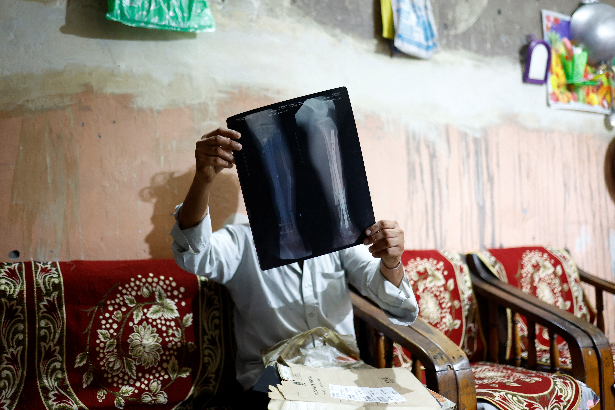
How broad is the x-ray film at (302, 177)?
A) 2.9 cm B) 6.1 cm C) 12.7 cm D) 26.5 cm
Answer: D)
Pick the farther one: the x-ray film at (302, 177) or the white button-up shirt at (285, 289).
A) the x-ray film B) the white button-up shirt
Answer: B)
